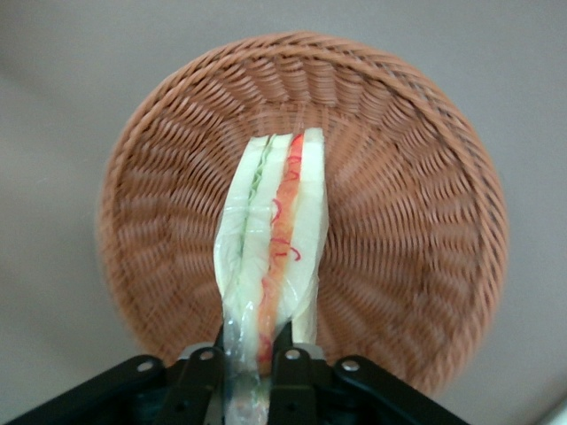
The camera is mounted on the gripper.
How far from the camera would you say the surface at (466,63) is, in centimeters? 25.5 cm
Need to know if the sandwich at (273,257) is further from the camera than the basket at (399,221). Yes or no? no
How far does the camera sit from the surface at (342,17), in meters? 0.262 m
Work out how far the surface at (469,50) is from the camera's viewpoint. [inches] 9.9 in
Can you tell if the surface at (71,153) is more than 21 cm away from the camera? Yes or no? yes
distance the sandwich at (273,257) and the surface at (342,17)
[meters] 0.211 m
